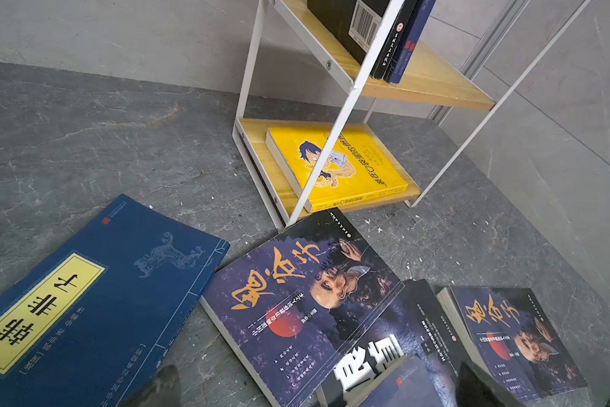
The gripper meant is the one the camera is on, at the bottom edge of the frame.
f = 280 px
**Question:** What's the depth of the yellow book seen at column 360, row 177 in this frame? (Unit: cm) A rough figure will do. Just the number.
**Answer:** 44

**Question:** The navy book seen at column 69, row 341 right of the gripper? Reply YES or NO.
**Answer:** NO

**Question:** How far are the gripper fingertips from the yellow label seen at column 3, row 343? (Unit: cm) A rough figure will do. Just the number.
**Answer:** 26

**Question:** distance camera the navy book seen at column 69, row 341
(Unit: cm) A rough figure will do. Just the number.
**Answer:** 22

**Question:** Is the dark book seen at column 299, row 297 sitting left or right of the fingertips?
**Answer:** left

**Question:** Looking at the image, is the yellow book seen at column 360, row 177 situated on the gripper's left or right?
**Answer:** right

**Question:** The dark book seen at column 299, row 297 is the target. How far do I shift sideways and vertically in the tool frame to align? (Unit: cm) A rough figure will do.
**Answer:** 2 left; 11 down

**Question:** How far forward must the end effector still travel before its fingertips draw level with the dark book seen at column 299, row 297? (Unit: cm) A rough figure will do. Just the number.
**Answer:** 18

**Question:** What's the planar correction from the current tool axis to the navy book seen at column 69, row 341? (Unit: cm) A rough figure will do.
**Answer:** 20 left; 9 down

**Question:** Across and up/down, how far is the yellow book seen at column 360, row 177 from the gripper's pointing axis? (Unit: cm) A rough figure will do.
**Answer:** 6 right; 5 down

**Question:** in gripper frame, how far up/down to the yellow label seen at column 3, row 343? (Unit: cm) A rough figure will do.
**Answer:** 8 down

